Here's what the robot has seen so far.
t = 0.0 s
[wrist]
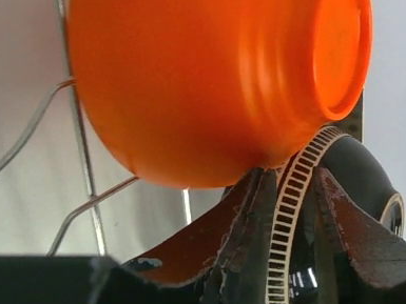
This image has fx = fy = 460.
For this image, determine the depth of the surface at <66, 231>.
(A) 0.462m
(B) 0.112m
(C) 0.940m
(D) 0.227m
(D)

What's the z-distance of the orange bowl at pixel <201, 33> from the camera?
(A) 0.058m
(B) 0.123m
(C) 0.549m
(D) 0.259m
(B)

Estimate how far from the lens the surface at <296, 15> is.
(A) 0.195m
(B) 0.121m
(B)

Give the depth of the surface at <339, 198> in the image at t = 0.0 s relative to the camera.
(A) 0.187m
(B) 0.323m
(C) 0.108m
(C)

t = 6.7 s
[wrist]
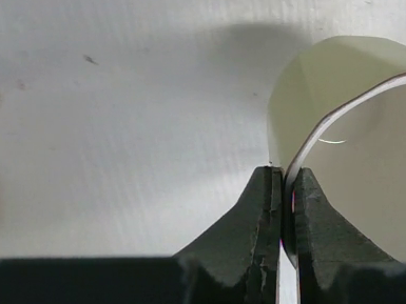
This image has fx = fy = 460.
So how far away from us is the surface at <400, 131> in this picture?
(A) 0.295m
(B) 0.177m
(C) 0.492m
(B)

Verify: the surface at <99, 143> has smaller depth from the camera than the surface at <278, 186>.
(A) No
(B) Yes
(A)

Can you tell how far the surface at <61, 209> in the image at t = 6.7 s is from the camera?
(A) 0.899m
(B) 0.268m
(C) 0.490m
(B)

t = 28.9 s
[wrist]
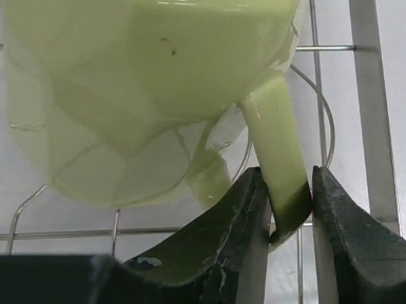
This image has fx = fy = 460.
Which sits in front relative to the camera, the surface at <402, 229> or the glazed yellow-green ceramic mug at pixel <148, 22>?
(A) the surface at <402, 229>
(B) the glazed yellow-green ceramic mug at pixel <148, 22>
(B)

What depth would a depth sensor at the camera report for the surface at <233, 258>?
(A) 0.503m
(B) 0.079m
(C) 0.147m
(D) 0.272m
(B)

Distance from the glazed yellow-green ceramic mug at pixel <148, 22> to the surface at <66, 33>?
0.022m

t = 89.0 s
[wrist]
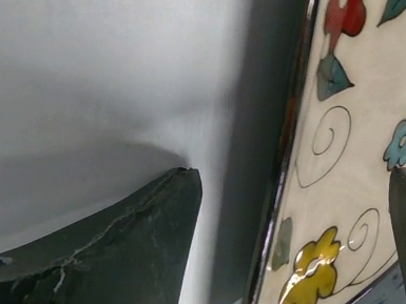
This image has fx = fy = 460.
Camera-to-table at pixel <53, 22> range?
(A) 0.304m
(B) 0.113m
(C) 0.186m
(B)

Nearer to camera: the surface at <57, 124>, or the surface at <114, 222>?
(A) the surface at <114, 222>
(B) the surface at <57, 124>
(A)

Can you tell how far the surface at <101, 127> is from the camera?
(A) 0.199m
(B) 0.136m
(B)

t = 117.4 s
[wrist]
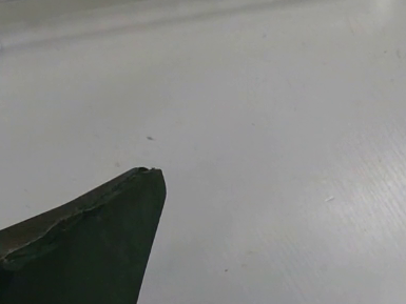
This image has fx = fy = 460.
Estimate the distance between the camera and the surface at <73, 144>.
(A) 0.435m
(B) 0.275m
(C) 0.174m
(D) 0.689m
(A)

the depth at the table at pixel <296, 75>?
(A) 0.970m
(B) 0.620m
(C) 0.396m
(C)

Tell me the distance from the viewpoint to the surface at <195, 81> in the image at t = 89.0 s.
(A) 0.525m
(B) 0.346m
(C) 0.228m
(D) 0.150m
(D)

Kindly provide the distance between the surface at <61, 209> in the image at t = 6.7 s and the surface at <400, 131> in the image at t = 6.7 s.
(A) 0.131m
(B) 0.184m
(B)

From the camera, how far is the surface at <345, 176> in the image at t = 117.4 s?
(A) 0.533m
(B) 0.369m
(B)

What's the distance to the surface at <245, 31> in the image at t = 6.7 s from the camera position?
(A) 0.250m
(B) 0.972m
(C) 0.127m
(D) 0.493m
(A)

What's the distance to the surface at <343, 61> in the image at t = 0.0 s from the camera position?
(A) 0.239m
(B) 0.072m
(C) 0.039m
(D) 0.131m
(D)

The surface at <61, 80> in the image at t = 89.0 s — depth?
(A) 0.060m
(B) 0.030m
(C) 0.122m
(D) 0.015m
(C)

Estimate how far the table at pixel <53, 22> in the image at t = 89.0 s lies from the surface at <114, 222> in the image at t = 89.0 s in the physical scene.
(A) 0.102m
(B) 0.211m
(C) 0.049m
(C)

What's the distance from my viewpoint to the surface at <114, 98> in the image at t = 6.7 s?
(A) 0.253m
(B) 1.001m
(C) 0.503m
(A)

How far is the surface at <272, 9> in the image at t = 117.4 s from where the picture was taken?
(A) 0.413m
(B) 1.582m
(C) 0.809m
(A)

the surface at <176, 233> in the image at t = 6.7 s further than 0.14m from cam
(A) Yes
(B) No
(A)

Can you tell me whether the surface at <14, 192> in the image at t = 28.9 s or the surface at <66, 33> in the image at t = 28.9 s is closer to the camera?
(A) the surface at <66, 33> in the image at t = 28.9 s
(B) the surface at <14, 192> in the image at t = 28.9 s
(A)

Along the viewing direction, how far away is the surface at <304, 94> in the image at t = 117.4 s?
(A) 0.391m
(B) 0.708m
(A)

